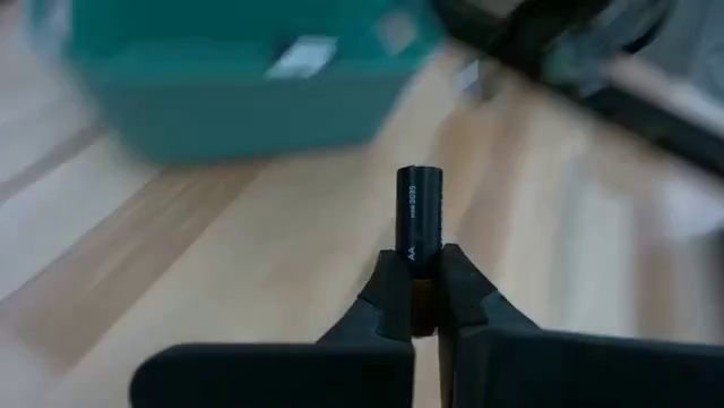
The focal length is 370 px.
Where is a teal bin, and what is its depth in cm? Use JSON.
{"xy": [170, 58], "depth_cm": 27.3}
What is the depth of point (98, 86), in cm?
15.7
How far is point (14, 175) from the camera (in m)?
0.195
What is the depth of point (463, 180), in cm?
28.0
